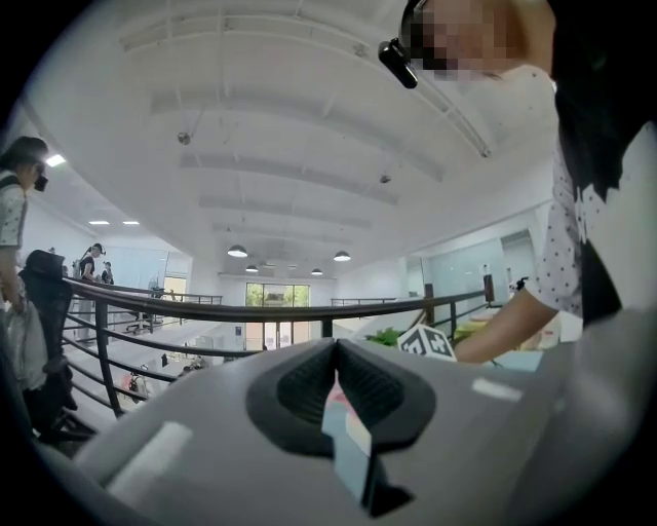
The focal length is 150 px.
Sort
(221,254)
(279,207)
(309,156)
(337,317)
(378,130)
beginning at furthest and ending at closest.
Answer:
(221,254), (279,207), (309,156), (378,130), (337,317)

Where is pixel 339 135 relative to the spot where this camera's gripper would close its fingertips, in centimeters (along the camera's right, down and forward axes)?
(10.9, -232.4, 218.3)

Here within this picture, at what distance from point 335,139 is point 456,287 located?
5.147 metres

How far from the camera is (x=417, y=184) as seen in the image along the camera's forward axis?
11.332 ft

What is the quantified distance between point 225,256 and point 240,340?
418.4 centimetres

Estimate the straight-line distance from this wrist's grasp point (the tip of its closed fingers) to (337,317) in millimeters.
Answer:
774

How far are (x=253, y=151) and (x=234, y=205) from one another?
2.008 meters

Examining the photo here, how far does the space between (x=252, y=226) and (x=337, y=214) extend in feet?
10.253

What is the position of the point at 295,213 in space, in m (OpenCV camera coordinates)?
(-1.155, -1.525, 4.567)

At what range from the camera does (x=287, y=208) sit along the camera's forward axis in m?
4.514

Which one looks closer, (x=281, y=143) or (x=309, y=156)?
(x=281, y=143)

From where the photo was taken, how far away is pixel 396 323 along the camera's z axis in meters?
3.045

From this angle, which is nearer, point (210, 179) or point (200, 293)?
point (210, 179)

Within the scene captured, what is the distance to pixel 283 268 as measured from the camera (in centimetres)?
653.3

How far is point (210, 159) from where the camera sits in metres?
2.429

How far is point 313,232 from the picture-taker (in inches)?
232.39

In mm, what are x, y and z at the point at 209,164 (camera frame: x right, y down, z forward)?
(-2641, -2108, 2480)

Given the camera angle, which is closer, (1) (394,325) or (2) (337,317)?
(2) (337,317)

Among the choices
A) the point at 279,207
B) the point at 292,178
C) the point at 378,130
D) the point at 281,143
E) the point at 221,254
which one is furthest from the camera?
the point at 221,254

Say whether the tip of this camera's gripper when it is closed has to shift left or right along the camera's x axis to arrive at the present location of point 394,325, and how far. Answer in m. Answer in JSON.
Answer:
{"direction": "right", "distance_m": 1.311}

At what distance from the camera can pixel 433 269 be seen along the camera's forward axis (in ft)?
16.023

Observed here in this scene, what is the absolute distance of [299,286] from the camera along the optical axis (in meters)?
6.616

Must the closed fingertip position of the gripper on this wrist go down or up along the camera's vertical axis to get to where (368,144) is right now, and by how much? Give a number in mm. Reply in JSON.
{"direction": "up", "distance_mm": 2119}

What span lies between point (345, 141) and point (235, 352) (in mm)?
3310

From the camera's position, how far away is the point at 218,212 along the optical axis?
413.1cm

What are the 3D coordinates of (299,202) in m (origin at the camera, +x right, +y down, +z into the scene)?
(-0.984, -1.761, 4.331)

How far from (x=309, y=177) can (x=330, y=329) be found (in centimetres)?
345.6
